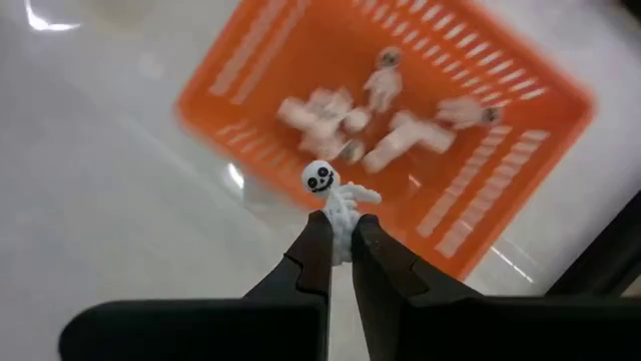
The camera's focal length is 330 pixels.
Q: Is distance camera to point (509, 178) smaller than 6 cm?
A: No
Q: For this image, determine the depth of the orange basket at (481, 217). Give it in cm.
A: 15.9 cm
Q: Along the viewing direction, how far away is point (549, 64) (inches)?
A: 5.4 in
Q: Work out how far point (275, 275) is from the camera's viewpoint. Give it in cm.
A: 6.7 cm
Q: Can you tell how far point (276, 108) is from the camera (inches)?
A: 7.6 in
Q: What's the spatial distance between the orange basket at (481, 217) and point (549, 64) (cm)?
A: 7.3 cm
